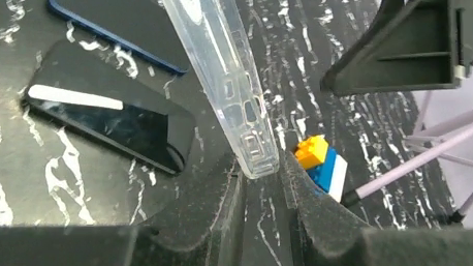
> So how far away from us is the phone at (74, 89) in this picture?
33.6cm
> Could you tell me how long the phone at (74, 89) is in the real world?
14.9cm
